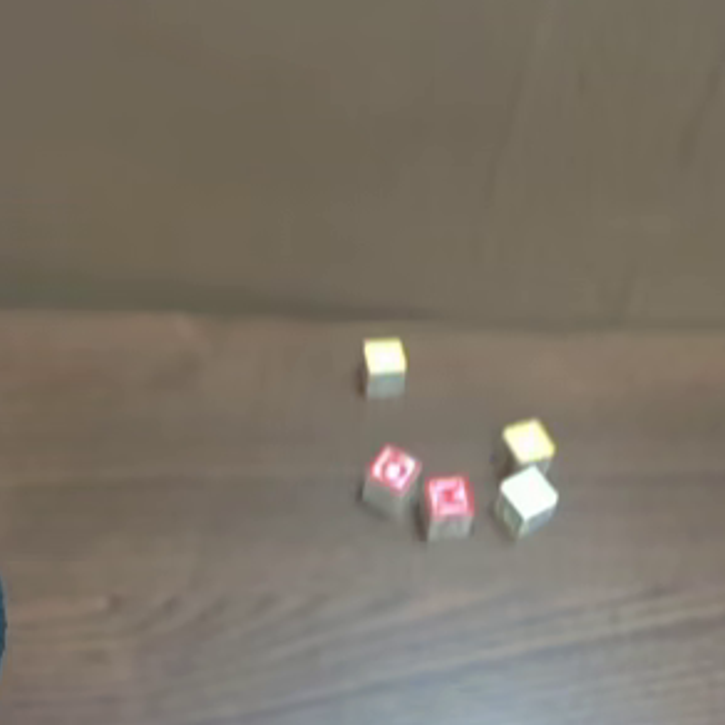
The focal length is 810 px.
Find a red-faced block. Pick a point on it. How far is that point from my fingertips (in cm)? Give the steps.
Where the fingertips would meet: at (404, 600), depth ≈ 9.5 cm
Red-faced block: at (396, 470), depth ≈ 55.5 cm
Ahead = object depth - fingertip depth = 55.5 - 9.5 = 46.0 cm
Right of the fingertips ≈ -1.1 cm
Down from the fingertips ≈ 7.3 cm
Total distance = sqrt(ahead^2 + right^2 + down^2) = sqrt(46.0^2 + (-1.1)^2 + 7.3^2) = 46.6 cm
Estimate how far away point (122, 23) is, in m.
0.52
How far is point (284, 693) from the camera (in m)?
0.47
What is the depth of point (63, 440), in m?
0.58
